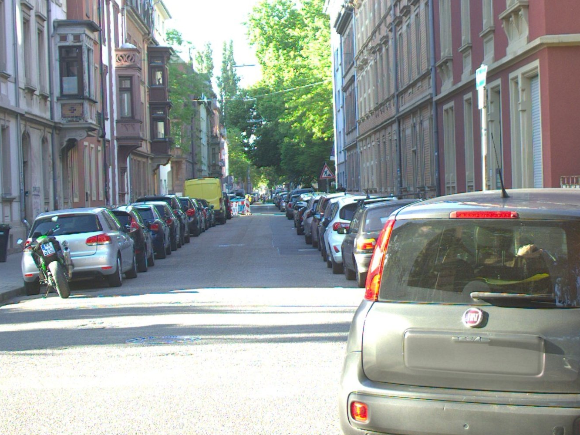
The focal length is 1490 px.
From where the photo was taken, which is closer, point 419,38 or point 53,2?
point 53,2

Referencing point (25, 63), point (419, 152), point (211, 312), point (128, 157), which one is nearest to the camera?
point (211, 312)

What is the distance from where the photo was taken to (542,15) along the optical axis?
28.0m

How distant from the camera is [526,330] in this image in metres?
6.92

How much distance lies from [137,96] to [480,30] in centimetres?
3669

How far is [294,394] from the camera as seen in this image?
10921 millimetres

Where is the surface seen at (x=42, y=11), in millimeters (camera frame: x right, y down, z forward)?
(-7410, -6137, 44634)

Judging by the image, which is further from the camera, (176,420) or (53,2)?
(53,2)

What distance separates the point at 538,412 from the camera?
22.4 feet

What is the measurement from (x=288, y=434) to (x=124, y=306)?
12.0 metres

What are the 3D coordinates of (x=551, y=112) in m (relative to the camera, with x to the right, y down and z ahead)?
(5.00, -2.00, 28.53)

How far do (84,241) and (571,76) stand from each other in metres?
9.08

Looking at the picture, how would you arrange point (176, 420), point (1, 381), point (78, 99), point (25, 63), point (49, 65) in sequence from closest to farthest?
point (176, 420) → point (1, 381) → point (25, 63) → point (49, 65) → point (78, 99)

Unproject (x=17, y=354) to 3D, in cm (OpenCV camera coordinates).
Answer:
(-260, 130, 1429)

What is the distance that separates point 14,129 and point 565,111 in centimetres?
1778

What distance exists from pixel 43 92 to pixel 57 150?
3.34 metres

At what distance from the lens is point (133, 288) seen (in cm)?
2573

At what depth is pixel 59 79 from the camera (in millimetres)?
48087

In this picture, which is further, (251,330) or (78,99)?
(78,99)

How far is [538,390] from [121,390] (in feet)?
16.8

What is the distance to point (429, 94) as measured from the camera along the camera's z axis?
49737mm

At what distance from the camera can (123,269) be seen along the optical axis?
26476 mm

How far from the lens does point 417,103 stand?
53684mm
